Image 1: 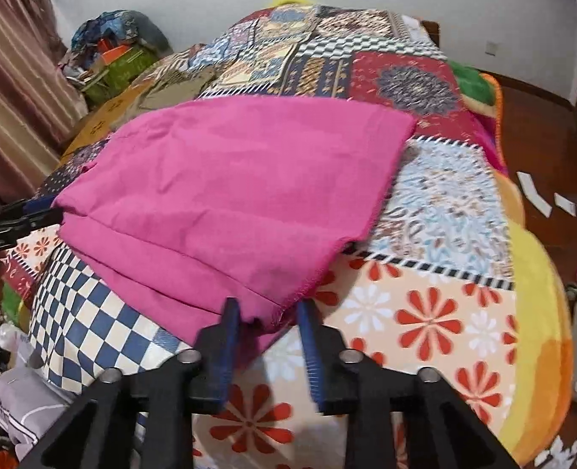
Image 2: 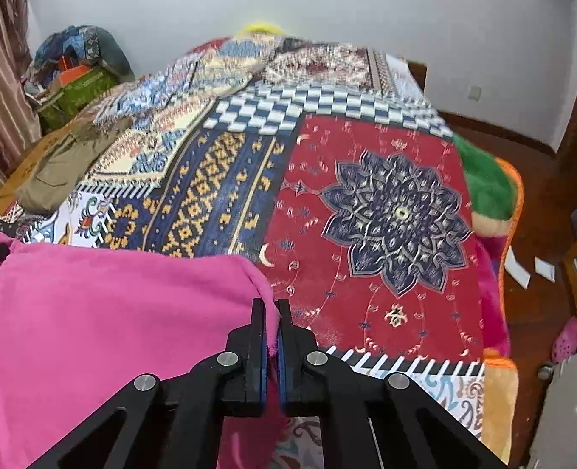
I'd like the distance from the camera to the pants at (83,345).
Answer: 9.9 centimeters
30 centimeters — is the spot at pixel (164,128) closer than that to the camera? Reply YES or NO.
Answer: YES
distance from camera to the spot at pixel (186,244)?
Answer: 16.8 centimeters
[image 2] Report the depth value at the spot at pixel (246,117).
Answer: 24.4 centimeters
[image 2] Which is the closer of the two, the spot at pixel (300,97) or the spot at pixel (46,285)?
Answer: The spot at pixel (46,285)
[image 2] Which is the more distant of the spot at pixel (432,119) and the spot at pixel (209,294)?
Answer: The spot at pixel (432,119)
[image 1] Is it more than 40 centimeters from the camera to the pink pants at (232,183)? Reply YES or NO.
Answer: NO
